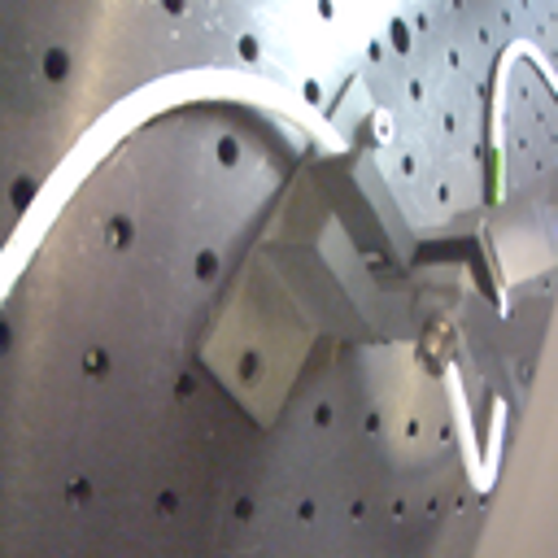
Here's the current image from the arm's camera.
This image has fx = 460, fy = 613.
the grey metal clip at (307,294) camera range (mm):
124
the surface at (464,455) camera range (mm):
178
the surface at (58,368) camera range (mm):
96
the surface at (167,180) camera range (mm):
111
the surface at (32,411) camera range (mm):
93
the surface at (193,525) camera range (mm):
118
